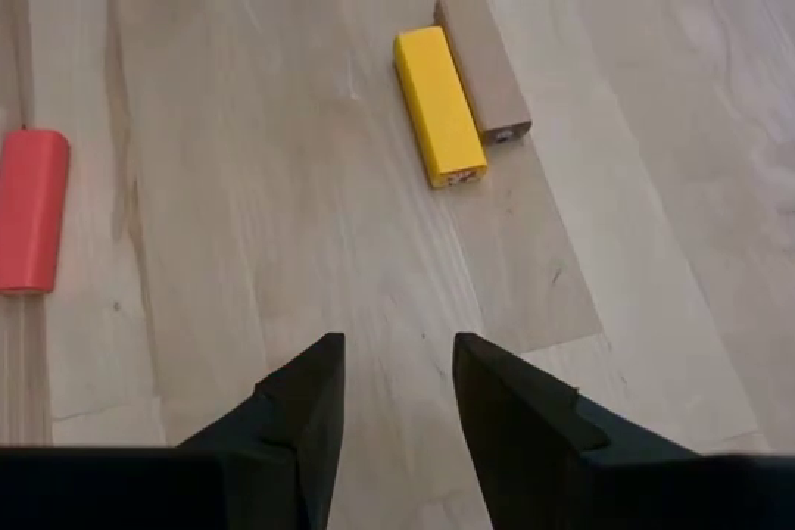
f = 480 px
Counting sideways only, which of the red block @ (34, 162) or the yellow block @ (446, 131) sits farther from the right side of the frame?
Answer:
The red block.
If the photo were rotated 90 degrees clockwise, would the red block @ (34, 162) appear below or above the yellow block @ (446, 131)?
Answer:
Above.
